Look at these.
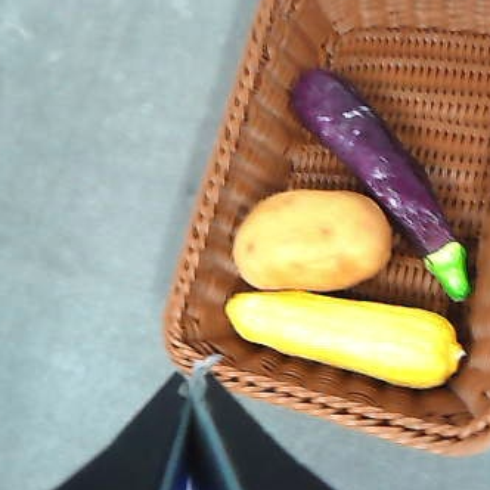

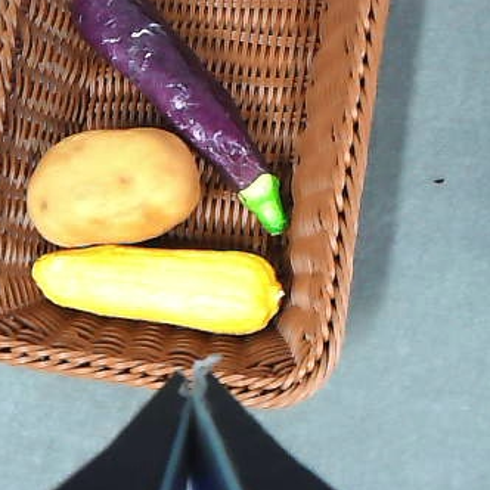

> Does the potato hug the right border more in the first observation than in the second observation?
yes
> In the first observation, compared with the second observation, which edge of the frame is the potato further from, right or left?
left
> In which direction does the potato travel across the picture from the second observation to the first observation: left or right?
right
